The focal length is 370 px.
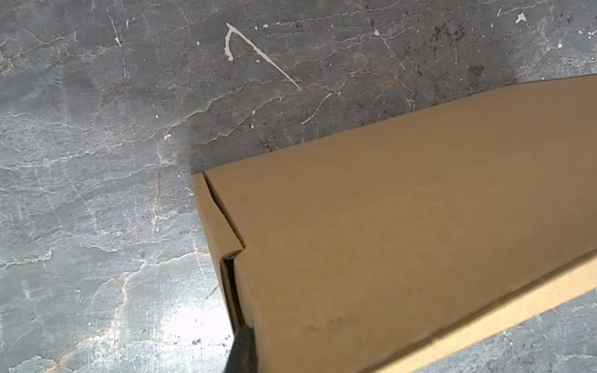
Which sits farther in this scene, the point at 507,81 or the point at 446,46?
the point at 507,81

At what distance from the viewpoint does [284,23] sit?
26.7cm

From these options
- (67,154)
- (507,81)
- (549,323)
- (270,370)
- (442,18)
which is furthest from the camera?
(549,323)

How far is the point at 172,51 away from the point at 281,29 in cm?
8.1

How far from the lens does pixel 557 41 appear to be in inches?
13.54

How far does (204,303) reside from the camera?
26.9cm

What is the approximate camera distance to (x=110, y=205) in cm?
24.3

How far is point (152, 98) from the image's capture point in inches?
9.59

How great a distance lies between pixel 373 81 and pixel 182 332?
0.730 feet

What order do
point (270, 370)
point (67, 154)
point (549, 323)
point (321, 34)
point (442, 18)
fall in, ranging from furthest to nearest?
point (549, 323) → point (442, 18) → point (321, 34) → point (67, 154) → point (270, 370)

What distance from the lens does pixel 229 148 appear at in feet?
0.863

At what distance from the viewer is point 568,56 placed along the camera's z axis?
0.349m

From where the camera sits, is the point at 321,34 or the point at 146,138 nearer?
the point at 146,138

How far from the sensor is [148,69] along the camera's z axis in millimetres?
241

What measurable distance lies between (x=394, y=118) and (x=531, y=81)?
11.7 cm

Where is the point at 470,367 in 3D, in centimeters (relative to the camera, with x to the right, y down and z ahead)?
(13.9, 13.5, 34.2)

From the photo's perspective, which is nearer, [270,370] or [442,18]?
[270,370]

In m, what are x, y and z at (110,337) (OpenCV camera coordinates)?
(-0.126, 0.092, 0.252)

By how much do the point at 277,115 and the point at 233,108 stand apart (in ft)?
0.108

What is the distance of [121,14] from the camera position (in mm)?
232

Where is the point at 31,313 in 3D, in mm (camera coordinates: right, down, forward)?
(-172, 75, 235)

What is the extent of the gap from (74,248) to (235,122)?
0.435 ft

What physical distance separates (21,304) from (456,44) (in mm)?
365
